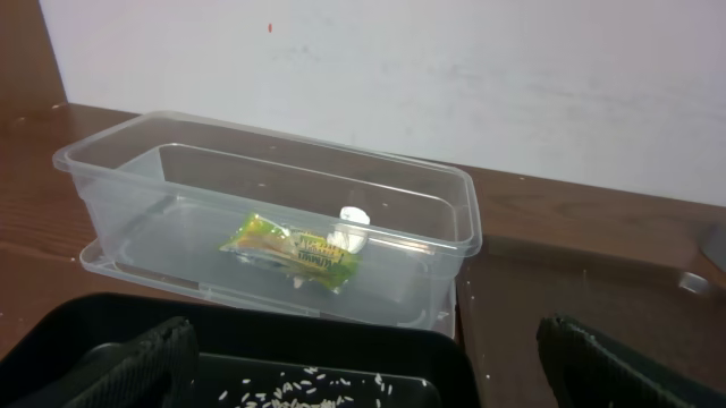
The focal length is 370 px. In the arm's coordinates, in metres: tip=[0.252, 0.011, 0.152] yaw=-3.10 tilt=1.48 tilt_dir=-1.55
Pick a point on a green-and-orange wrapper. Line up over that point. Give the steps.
Green-and-orange wrapper: at (293, 249)
Spot straight below the gripper: below the picture
Gap right in the picture ≈ -0.038 m
Gap up in the picture ≈ 0.155 m
Picture right, in the arm's axes = (cos(yaw), sin(yaw)) = (cos(-3.10), sin(-3.10)) = (-0.999, -0.042)
Picture up, in the arm's axes = (-sin(yaw), cos(yaw)) = (0.042, -0.999)
Move = gap right * picture right + gap up * picture up = -0.038 * (-0.999, -0.042) + 0.155 * (0.042, -0.999) = (0.044, -0.153) m
Goal = tip + move = (0.252, 0.011) + (0.044, -0.153) = (0.296, -0.142) m
Distance to move = sqrt(0.044^2 + (-0.153)^2) = 0.159 m
Lined up before the move (within 0.02 m)? 0.159 >= 0.02, so no
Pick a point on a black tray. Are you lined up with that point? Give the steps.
Black tray: at (339, 347)
Spot straight below the gripper: below the picture
Gap right in the picture ≈ 0.006 m
Gap up in the picture ≈ 0.109 m
Picture right, in the arm's axes = (cos(yaw), sin(yaw)) = (cos(-3.10), sin(-3.10)) = (-0.999, -0.042)
Picture up, in the arm's axes = (-sin(yaw), cos(yaw)) = (0.042, -0.999)
Move = gap right * picture right + gap up * picture up = 0.006 * (-0.999, -0.042) + 0.109 * (0.042, -0.999) = (-0.001, -0.109) m
Goal = tip + move = (0.252, 0.011) + (-0.001, -0.109) = (0.251, -0.098) m
Distance to move = sqrt((-0.001)^2 + (-0.109)^2) = 0.109 m
Lined up (within 0.02 m)? 0.109 >= 0.02, so no
